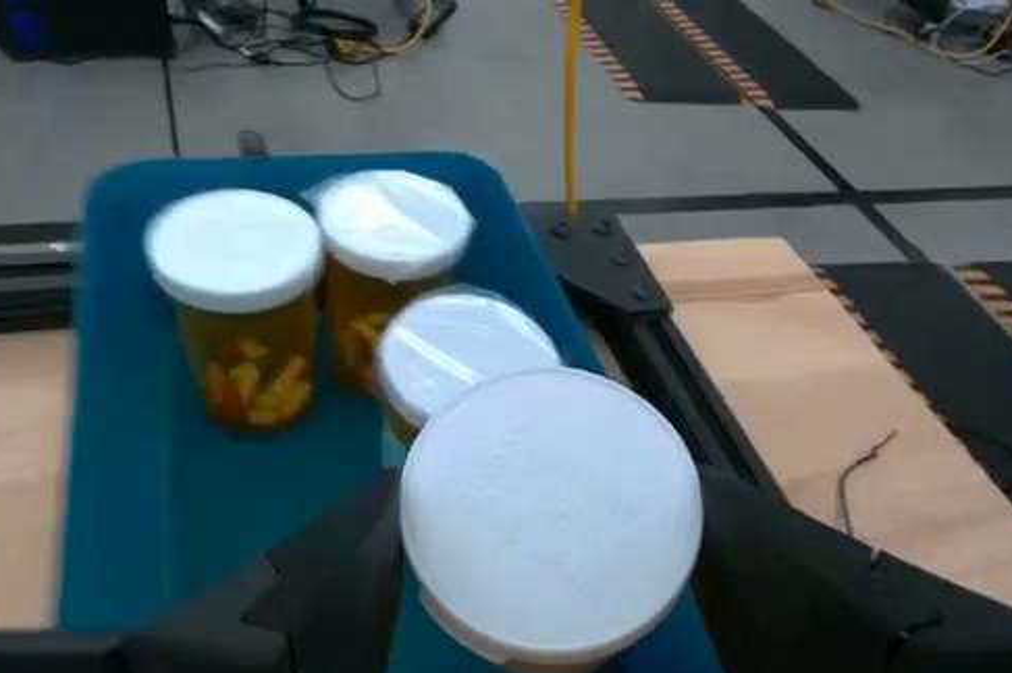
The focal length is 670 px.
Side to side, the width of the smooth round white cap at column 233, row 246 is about 4.3 cm.
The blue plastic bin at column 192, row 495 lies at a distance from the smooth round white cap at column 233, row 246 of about 7.6 cm.
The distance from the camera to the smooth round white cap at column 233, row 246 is 17.6 cm.
